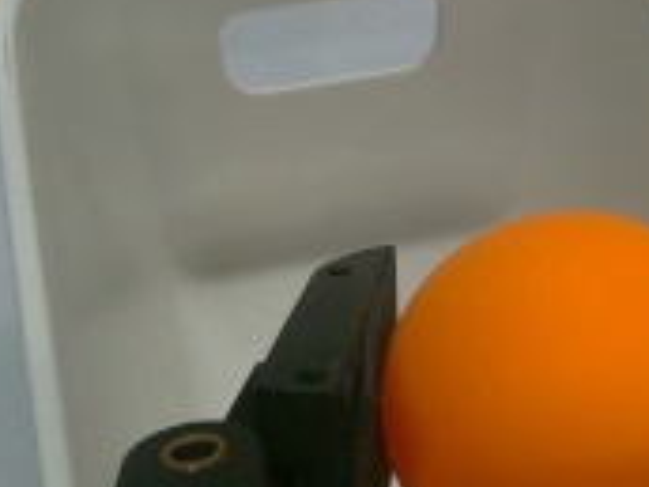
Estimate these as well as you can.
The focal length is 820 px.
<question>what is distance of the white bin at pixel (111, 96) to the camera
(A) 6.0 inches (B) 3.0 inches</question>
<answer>A</answer>
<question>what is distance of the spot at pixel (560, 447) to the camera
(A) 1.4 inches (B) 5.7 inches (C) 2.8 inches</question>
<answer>C</answer>
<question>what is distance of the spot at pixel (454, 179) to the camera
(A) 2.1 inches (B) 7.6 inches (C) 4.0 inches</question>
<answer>B</answer>
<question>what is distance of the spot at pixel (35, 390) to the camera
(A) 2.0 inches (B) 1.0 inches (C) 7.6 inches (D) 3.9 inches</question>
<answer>D</answer>
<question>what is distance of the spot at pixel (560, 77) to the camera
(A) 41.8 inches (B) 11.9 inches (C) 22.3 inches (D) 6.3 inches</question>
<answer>D</answer>
